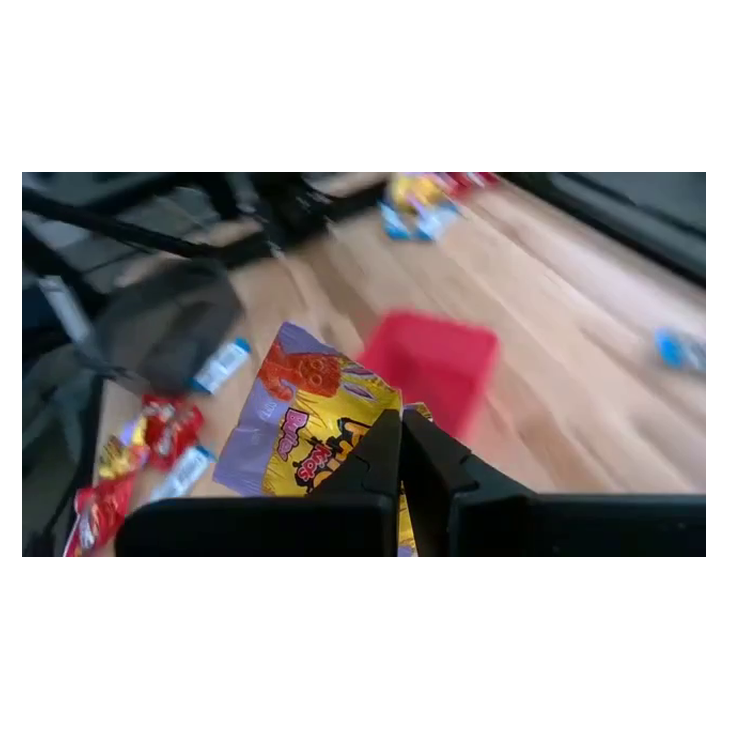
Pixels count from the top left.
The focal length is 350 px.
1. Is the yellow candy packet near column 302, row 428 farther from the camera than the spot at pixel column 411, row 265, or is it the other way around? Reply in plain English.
Checking the yellow candy packet near column 302, row 428 against the spot at pixel column 411, row 265, the farther from the camera turns out to be the spot at pixel column 411, row 265.
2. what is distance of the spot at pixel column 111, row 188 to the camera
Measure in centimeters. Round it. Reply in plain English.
Seen from the camera, the spot at pixel column 111, row 188 lies at a depth of 83 cm.
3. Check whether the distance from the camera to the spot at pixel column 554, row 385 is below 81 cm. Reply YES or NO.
YES
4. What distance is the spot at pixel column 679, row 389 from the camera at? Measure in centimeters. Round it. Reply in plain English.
Along the camera's viewing axis, the spot at pixel column 679, row 389 is 33 cm out.
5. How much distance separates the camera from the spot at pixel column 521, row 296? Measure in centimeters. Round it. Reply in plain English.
The spot at pixel column 521, row 296 lies at roughly 44 cm from the camera.
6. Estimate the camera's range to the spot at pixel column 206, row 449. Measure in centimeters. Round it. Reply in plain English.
The camera depth at the spot at pixel column 206, row 449 is 40 cm.
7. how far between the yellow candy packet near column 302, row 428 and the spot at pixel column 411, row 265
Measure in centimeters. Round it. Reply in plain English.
The estimated distance from the spot at pixel column 411, row 265 to the yellow candy packet near column 302, row 428 is 44 cm.
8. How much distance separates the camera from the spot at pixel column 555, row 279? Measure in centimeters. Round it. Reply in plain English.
The camera sees the spot at pixel column 555, row 279 at a depth of 45 cm.
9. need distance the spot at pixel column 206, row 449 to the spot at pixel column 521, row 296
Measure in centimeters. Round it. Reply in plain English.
The estimated distance from the spot at pixel column 521, row 296 to the spot at pixel column 206, row 449 is 43 cm.
